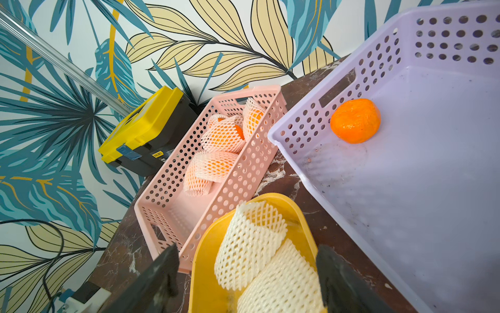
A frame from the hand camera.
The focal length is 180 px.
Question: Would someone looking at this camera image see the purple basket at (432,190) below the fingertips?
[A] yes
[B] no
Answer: [B] no

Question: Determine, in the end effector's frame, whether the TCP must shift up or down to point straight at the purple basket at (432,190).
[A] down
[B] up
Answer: [A] down

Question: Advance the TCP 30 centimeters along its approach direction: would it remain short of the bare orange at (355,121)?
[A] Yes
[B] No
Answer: [B] No

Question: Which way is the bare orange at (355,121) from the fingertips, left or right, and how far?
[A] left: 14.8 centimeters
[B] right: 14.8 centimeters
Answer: [B] right: 14.8 centimeters

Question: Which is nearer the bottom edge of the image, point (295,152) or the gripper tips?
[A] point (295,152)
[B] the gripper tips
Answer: [B] the gripper tips

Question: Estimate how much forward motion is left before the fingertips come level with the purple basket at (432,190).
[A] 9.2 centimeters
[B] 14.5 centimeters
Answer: [A] 9.2 centimeters

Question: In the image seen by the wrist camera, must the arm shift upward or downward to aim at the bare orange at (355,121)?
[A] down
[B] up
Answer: [B] up

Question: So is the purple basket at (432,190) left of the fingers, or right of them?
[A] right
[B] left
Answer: [A] right

